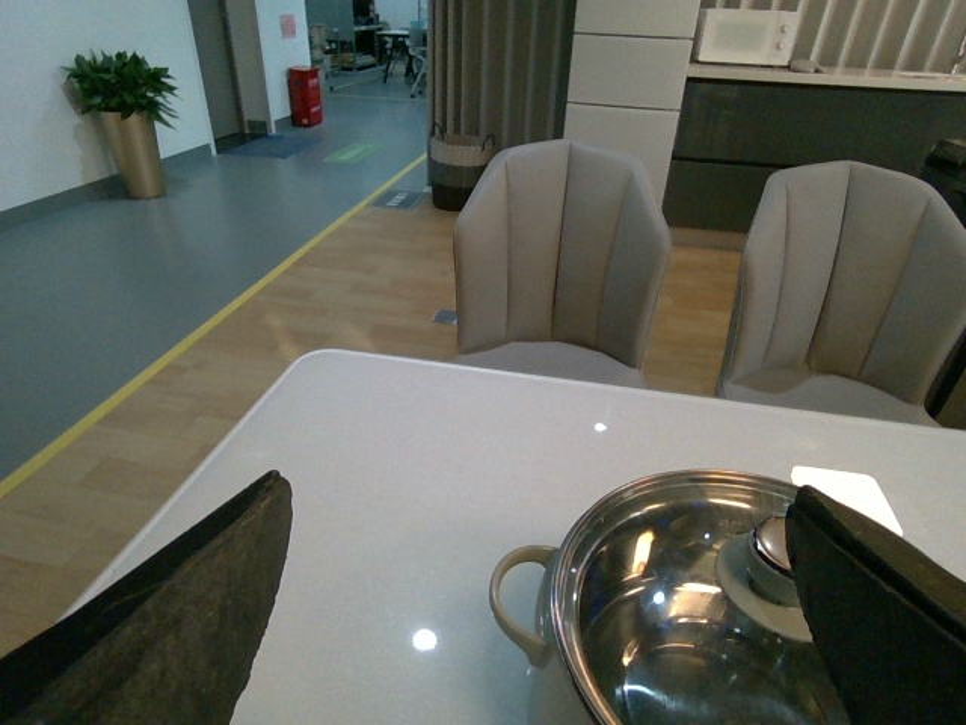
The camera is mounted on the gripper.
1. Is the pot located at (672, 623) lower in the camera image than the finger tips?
yes
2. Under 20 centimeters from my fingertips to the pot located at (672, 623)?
no
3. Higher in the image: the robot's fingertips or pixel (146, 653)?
the robot's fingertips
